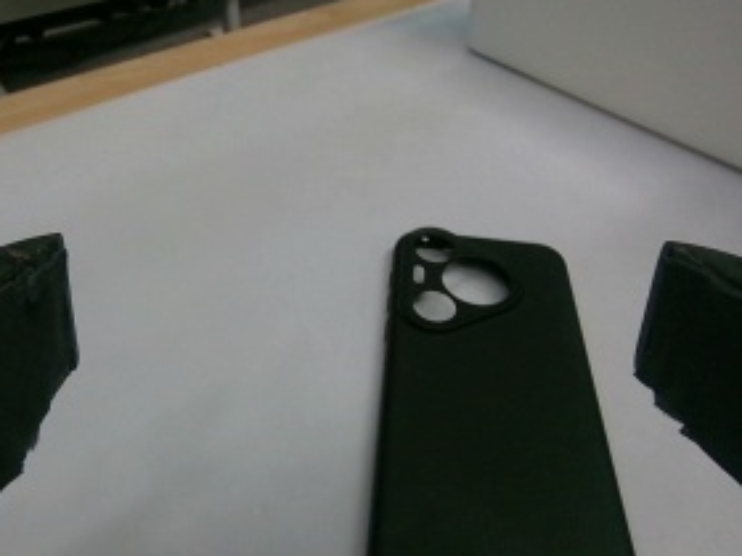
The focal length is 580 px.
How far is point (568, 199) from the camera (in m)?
0.309
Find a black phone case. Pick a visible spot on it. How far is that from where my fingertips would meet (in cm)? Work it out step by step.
Where the fingertips would meet: pixel (351, 277), depth ~ 11.4 cm
Black phone case: pixel (494, 483), depth ~ 18.2 cm
Ahead = object depth - fingertip depth = 18.2 - 11.4 = 6.8 cm
Right of the fingertips ~ 5.1 cm
Down from the fingertips ~ 7.0 cm
Total distance = sqrt(ahead**2 + right**2 + down**2) = sqrt(6.8**2 + 5.1**2 + 7.0**2) = 11.0 cm
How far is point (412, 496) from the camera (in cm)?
17.9
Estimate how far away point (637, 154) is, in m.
0.341
